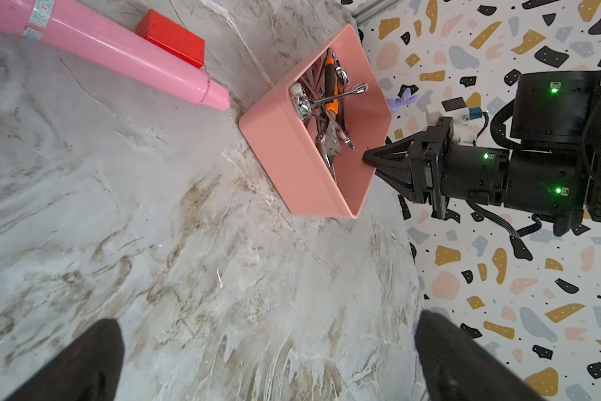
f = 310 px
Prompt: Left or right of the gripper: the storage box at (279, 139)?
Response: Right.

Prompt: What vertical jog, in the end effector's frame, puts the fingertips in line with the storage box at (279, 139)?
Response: 4.4 cm down.

